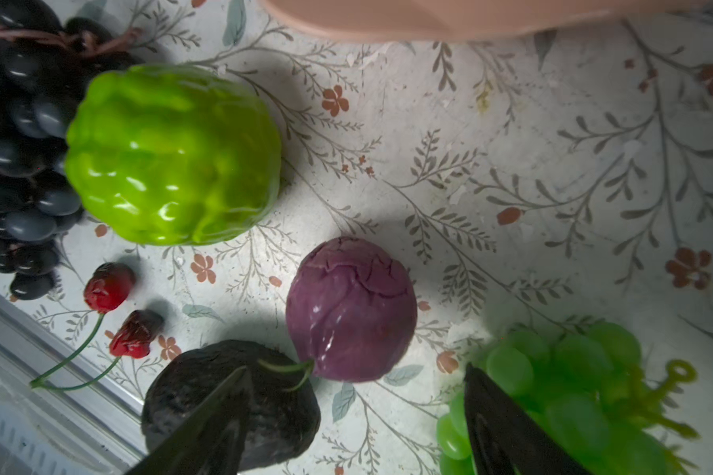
1. With 12 o'clock as straight ahead, which is closer to the direction of the green grapes located at (570, 390) for a viewer at the camera looking where it looks: 3 o'clock or 9 o'clock?
3 o'clock
2. If this photo were flipped vertically, which side of the green grapes located at (570, 390) would the purple fruit located at (350, 307) appear on, right or left?
left
